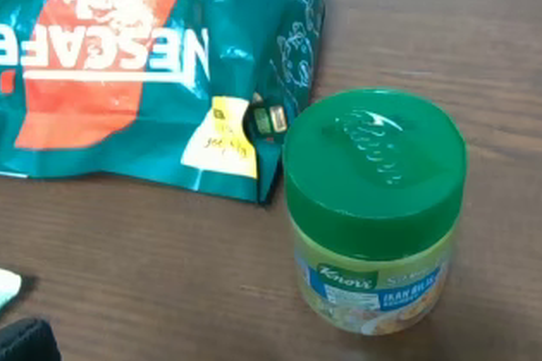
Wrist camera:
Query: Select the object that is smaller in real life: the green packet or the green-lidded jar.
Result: the green-lidded jar
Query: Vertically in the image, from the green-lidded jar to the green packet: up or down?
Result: up
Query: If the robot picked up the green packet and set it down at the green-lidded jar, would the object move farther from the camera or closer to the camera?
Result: closer
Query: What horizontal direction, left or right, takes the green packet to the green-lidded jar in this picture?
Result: right
